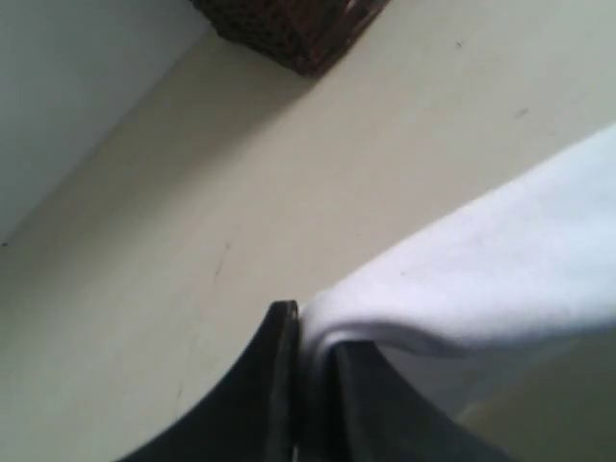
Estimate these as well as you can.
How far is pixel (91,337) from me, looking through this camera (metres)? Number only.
0.500
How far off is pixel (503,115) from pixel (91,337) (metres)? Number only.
0.452
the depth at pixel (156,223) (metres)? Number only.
0.541
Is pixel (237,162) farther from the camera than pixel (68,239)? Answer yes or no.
no
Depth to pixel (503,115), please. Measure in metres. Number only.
0.387
